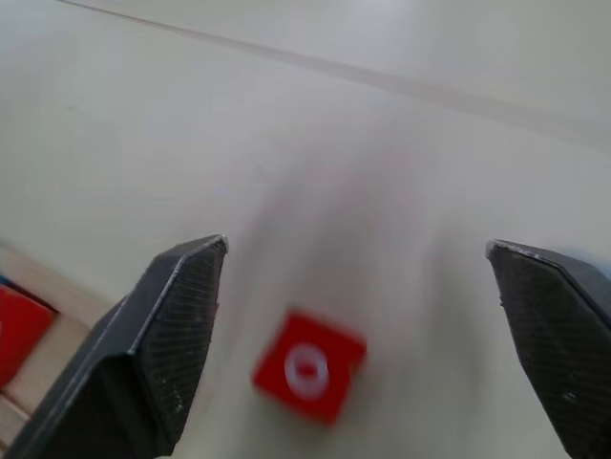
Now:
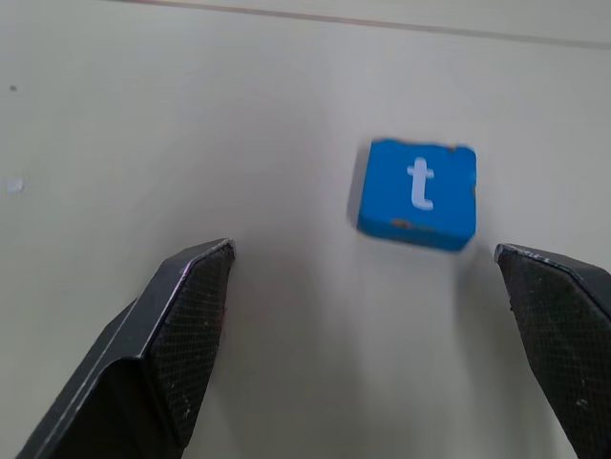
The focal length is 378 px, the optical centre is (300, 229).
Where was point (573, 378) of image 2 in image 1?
on the gripper
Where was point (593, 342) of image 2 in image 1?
on the gripper
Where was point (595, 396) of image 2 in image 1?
on the gripper
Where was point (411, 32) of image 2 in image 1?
out of view
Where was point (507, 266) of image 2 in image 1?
on the gripper
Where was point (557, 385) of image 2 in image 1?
on the gripper
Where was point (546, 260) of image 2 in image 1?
on the gripper
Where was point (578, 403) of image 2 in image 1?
on the gripper
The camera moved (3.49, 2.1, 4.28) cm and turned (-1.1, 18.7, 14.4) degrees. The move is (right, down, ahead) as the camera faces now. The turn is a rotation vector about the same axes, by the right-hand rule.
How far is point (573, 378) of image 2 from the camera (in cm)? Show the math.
Same point in image 1: it moves with the camera, so can't triangulate
Depth ≈ 6.9 cm
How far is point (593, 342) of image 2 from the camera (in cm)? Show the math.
Same point in image 1: it moves with the camera, so can't triangulate
Depth ≈ 6.5 cm
